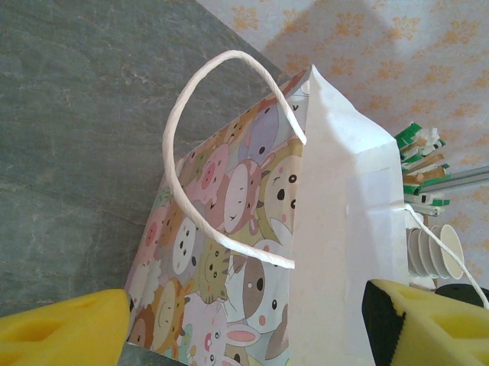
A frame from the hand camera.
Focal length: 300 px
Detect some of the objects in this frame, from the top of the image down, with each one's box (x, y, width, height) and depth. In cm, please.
- cartoon animal paper bag: [125, 66, 278, 300]; 21.0 cm
- white paper cup: [439, 224, 26, 56]; 50.2 cm
- white paper cup: [429, 226, 21, 53]; 47.1 cm
- white paper cup: [408, 229, 21, 48]; 49.9 cm
- white paper cup: [418, 230, 21, 48]; 49.4 cm

